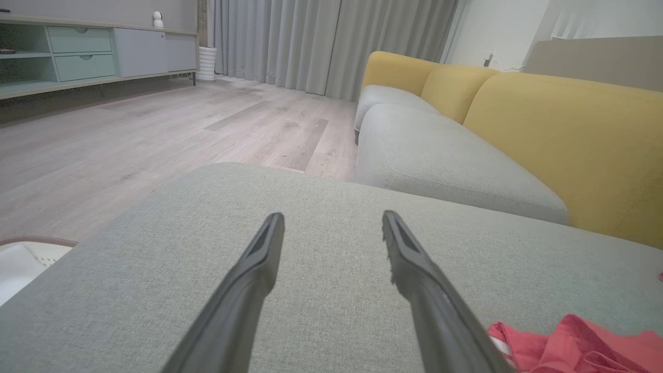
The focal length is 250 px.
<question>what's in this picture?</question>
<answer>a gripper's two dark fingers reach over a grey-green sofa seat in a living room, with some red fabric lying at the lower right.</answer>
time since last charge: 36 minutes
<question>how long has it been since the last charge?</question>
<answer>it's been 36 minutes since the last charge.</answer>
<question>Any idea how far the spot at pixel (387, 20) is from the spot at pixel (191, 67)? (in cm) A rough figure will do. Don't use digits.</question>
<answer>two hundred forty-two centimetres</answer>
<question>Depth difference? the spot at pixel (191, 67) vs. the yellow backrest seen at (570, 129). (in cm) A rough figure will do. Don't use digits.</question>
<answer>one hundred seventy-two centimetres</answer>
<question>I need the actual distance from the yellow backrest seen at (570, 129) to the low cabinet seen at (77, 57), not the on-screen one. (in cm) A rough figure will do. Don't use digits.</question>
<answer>two hundred forty-four centimetres</answer>
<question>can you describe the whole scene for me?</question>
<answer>it's a living room seen from low over a sofa with grey seats and yellow backrests, with two gripper fingers in front and a bit of red cloth at the lower right. across the pale wood floor there's a low cabinet with light green drawers, and long grey curtains hang at the back. part of a white basket-like container shows at the left edge.</answer>
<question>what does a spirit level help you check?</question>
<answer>it helps you check whether a surface is perfectly horizontal or vertical.</answer>
